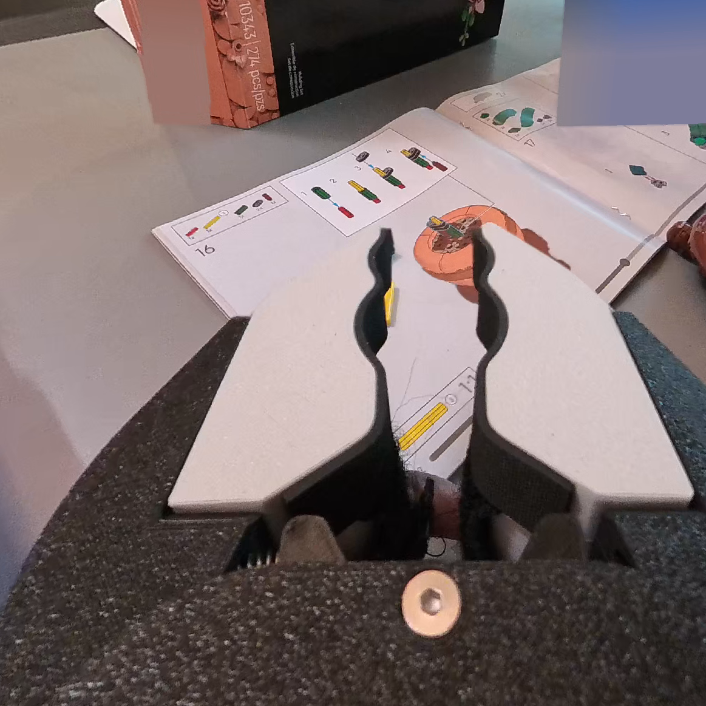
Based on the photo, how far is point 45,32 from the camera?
0.370 metres

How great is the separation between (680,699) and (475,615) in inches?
0.74

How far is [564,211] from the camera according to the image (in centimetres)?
24.6

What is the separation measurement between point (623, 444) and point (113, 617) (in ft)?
0.213

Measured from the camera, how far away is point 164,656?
5.6 cm

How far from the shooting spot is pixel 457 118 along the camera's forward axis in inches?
11.88

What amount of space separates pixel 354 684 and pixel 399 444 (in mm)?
129

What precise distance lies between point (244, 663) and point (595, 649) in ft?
0.109

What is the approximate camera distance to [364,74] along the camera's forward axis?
0.321 metres

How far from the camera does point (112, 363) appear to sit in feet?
0.670

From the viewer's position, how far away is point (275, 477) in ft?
0.239

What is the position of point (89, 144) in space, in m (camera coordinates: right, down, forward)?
(-0.145, -0.121, 0.286)

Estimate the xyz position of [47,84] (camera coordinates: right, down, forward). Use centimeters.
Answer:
(-19.3, -17.7, 32.5)

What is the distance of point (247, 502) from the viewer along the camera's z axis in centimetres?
7.1

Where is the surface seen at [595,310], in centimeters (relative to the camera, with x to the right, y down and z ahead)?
(4.7, -0.9, 8.8)

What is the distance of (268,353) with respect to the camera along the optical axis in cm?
9.1
